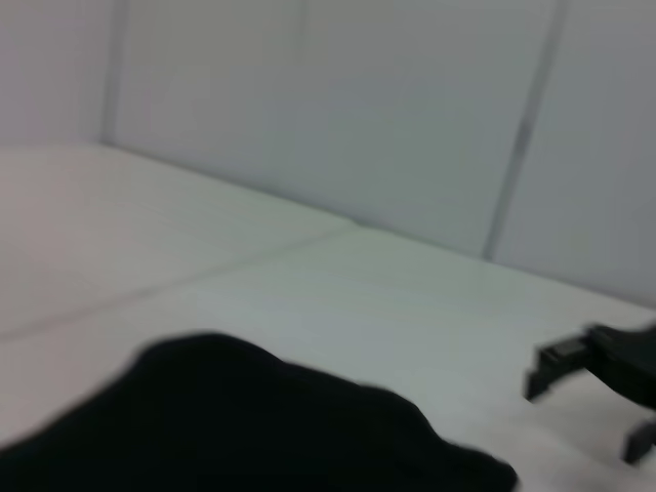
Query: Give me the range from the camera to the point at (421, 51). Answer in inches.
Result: 32.9 inches
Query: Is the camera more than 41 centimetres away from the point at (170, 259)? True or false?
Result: true
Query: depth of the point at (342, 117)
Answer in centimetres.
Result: 90.7 centimetres
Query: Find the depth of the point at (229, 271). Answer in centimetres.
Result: 64.4 centimetres
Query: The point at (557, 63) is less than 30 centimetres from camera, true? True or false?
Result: false
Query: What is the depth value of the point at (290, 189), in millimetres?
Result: 974 millimetres
